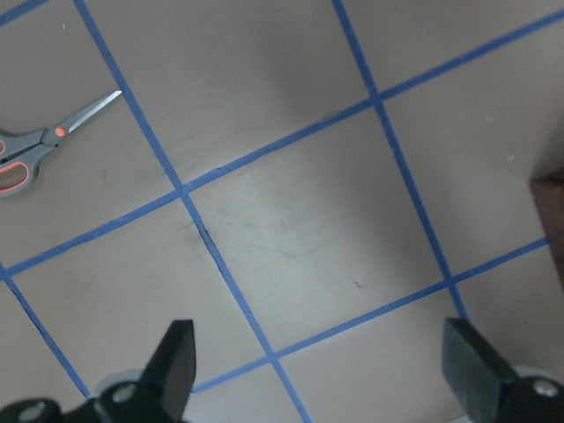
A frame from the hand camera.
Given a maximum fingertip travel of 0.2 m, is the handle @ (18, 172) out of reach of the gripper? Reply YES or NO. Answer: YES
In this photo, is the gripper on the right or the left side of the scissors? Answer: right
